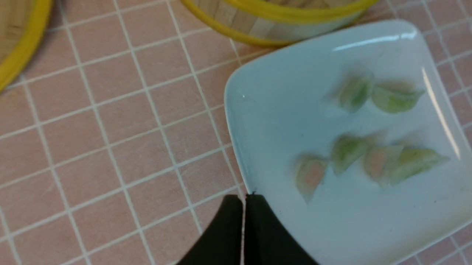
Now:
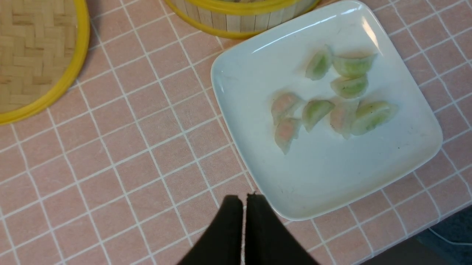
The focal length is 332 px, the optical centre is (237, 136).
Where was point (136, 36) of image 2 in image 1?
[120, 22]
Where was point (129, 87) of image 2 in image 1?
[103, 94]
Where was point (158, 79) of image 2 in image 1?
[146, 88]
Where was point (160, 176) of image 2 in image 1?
[138, 229]
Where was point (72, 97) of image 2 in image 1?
[11, 101]
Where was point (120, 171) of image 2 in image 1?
[79, 220]
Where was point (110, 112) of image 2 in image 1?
[69, 129]
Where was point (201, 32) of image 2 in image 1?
[211, 30]
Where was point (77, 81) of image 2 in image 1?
[22, 76]
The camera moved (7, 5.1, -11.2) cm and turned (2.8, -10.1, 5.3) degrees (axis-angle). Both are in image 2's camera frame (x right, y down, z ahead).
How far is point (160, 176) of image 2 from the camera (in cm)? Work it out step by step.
Match in image 1: (138, 229)
Lens distortion: small
With the camera's turn undone = (138, 229) rotated by (-2.8, 10.1, -5.3) degrees = (208, 249)
Disparity in y = 249 - 176 = 73 px
Pixels from centre = 249 - 136 = 113 px
Depth = (focal length · move down - pixels from centre · move ahead) / disparity = (332 · 5.1 - 113 · (-11.2)) / 73 = (1693.2 - (-1265.6)) / 73 = 2958.8 / 73 = 40.5 cm
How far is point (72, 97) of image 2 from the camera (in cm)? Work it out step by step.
Match in image 1: (11, 101)
Lens distortion: small
With the camera's turn undone = (11, 101) rotated by (-2.8, 10.1, -5.3) degrees = (87, 136)
Disparity in y = 136 - 97 = 39 px
Pixels from centre = 136 - 136 = 0 px
Depth = (focal length · move down - pixels from centre · move ahead) / disparity = (332 · 5.1 - 0 · (-11.2)) / 39 = (1693.2 - 0) / 39 = 1693.2 / 39 = 43.4 cm
